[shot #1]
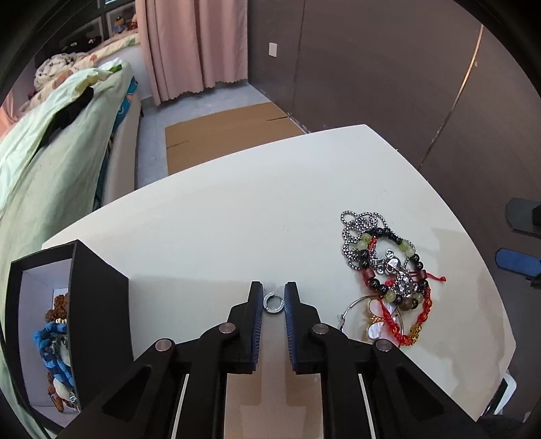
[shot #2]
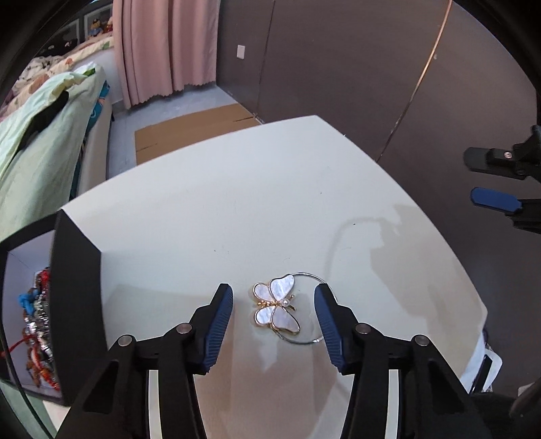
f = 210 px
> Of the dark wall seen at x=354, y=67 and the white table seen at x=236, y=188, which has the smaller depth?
white table
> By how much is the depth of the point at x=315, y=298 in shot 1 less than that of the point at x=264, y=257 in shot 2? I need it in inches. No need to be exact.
1
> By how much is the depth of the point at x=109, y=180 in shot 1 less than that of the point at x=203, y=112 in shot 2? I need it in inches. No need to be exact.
25
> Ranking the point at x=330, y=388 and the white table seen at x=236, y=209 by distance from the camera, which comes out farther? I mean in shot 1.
white table seen at x=236, y=209
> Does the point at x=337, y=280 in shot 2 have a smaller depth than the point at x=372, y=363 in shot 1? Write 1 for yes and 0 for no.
0
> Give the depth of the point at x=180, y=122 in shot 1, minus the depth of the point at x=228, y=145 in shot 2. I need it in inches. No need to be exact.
32
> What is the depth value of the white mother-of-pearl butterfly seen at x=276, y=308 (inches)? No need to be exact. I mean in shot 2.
5
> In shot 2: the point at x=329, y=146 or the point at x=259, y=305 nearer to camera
point at x=259, y=305
